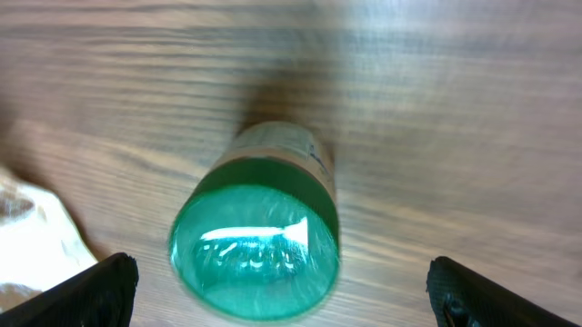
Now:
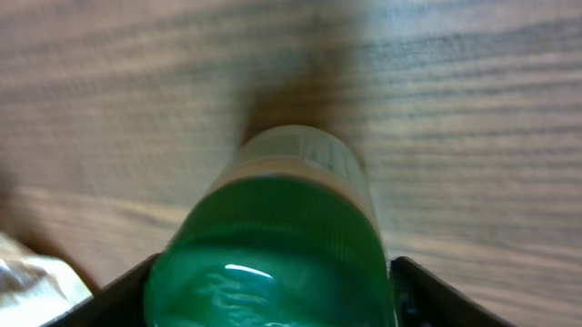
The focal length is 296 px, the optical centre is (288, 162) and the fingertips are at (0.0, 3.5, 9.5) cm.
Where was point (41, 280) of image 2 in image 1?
[29, 209]
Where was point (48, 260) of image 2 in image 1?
[40, 191]
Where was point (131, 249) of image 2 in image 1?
[119, 189]
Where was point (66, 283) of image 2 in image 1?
[53, 216]
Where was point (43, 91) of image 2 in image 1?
[58, 31]
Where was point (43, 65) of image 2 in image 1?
[62, 8]
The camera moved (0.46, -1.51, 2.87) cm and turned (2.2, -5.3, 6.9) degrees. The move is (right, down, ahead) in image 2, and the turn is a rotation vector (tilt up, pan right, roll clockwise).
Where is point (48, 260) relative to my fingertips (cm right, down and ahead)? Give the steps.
In image 1: (40, 191)
Lens distortion: small
With the camera's turn undone = (40, 191) rotated by (-2.2, 5.3, -6.9) degrees = (87, 226)
Shift in x = 87 − 48 = 39 px
Pixels from centre = 87 − 288 = -201 px
Depth = (focal length × move right − pixels from centre × move ahead) ÷ shift = (296 × 0.46 − (-201) × 2.87) ÷ 39 = (136.16 − (-576.87)) ÷ 39 = 713.03 ÷ 39 = 18.3 cm
Right of the camera ≈ -15.0 cm
Down from the camera ≈ 6.1 cm
From the fingertips = (right, down, depth) − fingertips = (-15.0, 6.1, 18.3) − (0.0, 3.5, 9.5) = (-15.0, 2.6, 8.8) cm
If I closed now, would that point be between the fingertips? no
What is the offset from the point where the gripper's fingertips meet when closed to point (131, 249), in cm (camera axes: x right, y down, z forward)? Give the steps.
In image 1: (119, 189)
Lens distortion: small
With the camera's turn undone = (119, 189) rotated by (-2.2, 5.3, -6.9) degrees = (158, 217)
Shift in y = 217 − 249 = -32 px
Pixels from centre = 217 − 162 = 55 px
Depth = (focal length × move down − pixels from centre × move ahead) ÷ shift = (296 × (-1.51) − 55 × 2.87) ÷ (-32) = (-446.96 − 157.85) ÷ (-32) = -604.81 ÷ (-32) = 18.9 cm
Right of the camera = (x − centre x) × depth ÷ focal length = (131 − 288) × 18.9 ÷ 296 = -10.0 cm
Down from the camera = (y − centre y) × depth ÷ focal length = (249 − 162) × 18.9 ÷ 296 = 5.6 cm
From the fingertips = (right, down, depth) − fingertips = (-10.0, 5.6, 18.9) − (0.0, 3.5, 9.5) = (-10.0, 2.1, 9.4) cm
If I closed now, would that point be between the fingertips? no
